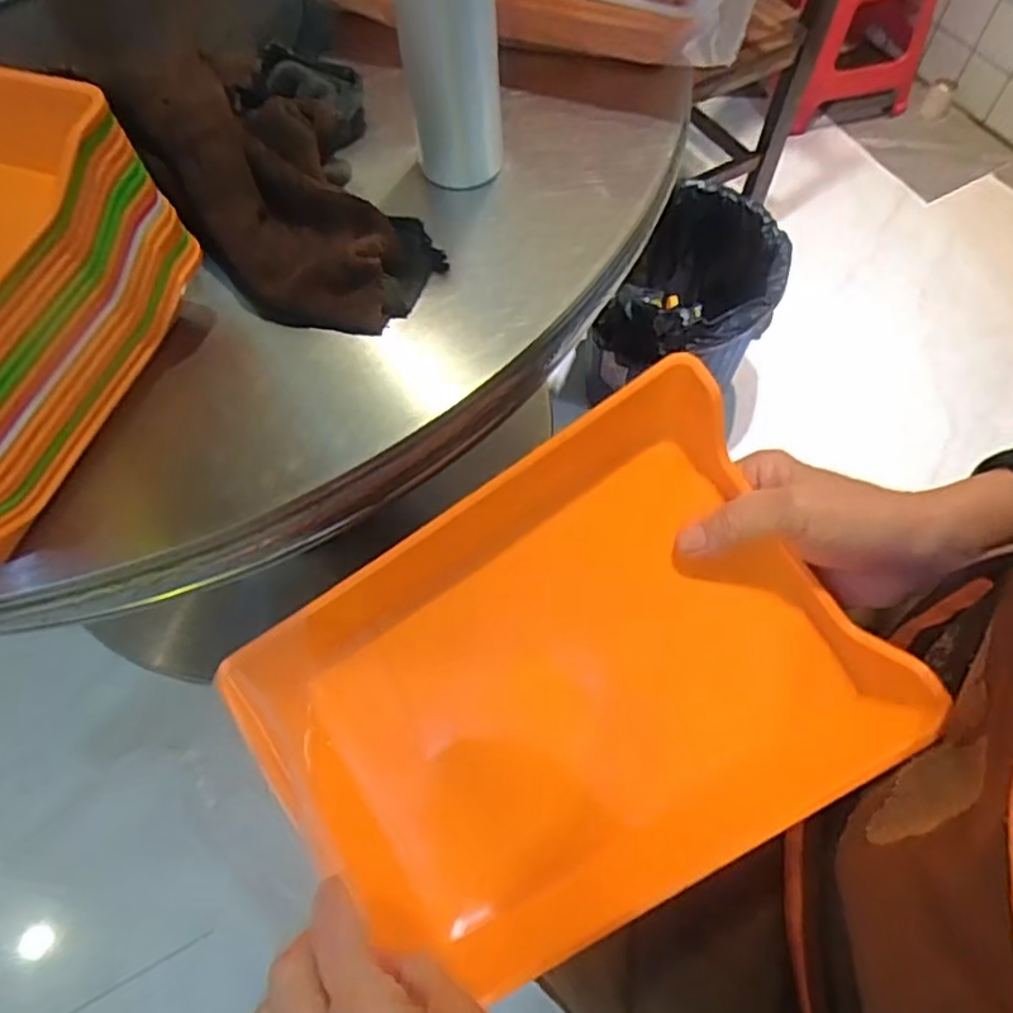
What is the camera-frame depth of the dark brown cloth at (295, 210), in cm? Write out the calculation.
Edge pixels: (161, 61), (377, 336)
Actual size across the view ≈ 19.9 cm
Size in pixels = √((377 − 161)² + (336 − 61)²) = 350 px
Focal length ≈ 720 px
Distance from the camera = focal length × actual size / size in pixels = 720 × 19.9 / 350 = 40.9 cm
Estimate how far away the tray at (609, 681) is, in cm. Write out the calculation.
Edge pixels: (323, 868), (788, 551)
Actual size across the view ≈ 27.4 cm
Size in pixels = √((788 − 323)² + (868 − 551)²) = 563 px
Distance from the camera = focal length × actual size / size in pixels = 720 × 27.4 / 563 = 35.0 cm
